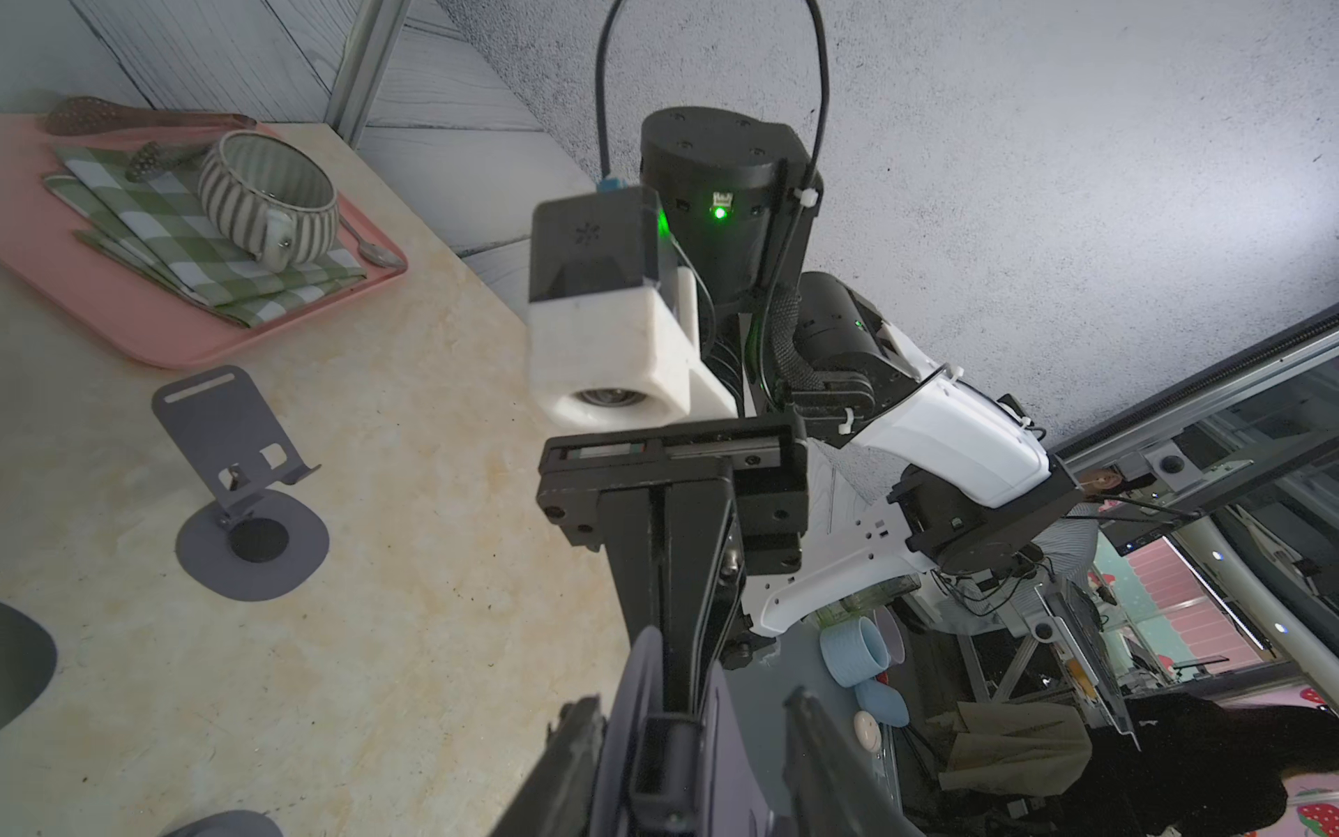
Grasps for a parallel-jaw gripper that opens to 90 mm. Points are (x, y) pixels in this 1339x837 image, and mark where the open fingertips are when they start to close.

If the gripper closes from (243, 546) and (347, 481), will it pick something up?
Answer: No

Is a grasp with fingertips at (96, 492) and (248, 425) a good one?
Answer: No

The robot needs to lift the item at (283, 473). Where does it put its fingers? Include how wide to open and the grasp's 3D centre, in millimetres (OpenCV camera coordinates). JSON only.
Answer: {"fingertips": [[166, 489], [291, 425]], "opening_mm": 80, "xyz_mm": [-309, 6, 320]}

